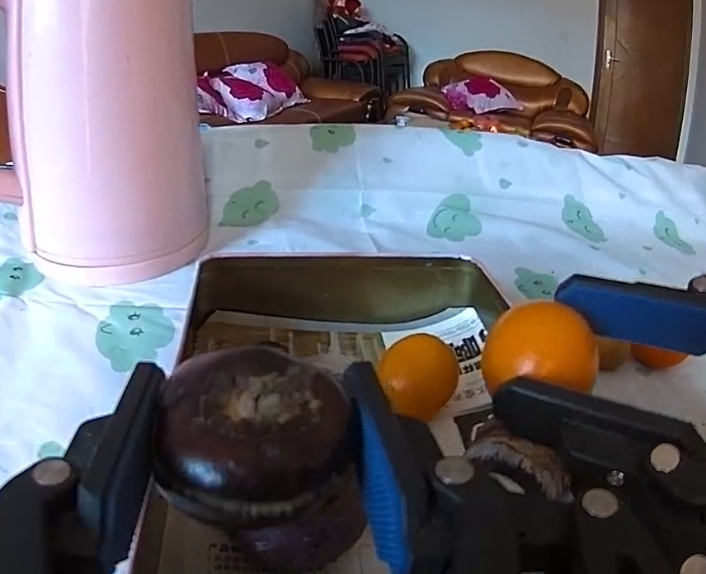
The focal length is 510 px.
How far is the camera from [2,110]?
96.9 cm

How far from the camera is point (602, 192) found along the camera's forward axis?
479mm

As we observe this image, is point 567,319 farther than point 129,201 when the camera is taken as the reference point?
No

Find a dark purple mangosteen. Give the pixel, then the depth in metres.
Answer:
(255, 427), 0.093 metres

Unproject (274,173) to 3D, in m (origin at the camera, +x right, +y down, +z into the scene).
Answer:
(-0.068, -0.099, 0.430)

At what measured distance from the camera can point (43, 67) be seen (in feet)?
0.77

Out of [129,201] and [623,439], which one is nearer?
[623,439]

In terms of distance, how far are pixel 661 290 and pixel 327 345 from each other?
0.570 ft

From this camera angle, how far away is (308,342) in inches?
10.40

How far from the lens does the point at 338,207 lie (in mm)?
425

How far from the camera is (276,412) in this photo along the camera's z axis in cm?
9.7

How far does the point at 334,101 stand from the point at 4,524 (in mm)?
3395

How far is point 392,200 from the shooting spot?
434 mm

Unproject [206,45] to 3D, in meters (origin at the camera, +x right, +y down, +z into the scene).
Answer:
(-0.866, -1.501, 2.780)

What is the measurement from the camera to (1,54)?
5.833 ft

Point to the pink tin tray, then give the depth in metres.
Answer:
(350, 275), 0.267 metres

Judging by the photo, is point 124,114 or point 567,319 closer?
point 567,319

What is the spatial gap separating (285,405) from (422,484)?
3.3 cm

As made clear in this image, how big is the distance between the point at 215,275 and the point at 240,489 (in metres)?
0.18

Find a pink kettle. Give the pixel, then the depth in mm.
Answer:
(102, 105), 260 mm
